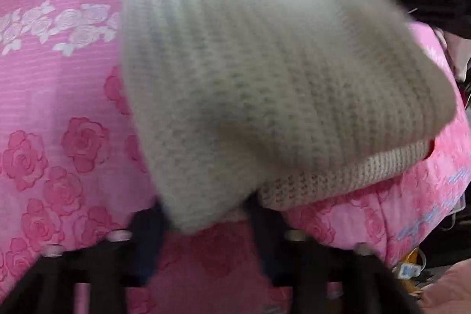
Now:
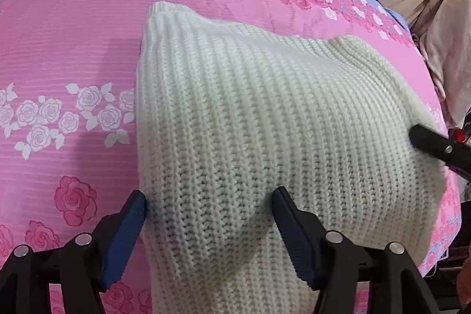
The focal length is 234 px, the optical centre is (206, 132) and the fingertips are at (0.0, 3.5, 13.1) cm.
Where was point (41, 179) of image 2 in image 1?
[88, 71]
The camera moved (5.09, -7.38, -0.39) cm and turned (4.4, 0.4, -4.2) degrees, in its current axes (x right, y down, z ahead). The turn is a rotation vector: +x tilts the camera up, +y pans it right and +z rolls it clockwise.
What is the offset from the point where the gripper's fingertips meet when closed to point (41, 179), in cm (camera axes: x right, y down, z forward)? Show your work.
In image 1: (88, 71)
Lens distortion: too large to triangulate
Estimated depth ≈ 14.9 cm
Right of the camera ≈ -13.1 cm
Down from the camera ≈ 3.7 cm
From the fingertips = (right, down, depth) − fingertips = (-13.1, 3.7, 14.9) − (0.0, 3.5, 13.1) = (-13.1, 0.2, 1.8) cm
If I closed now, would that point be between the fingertips? no
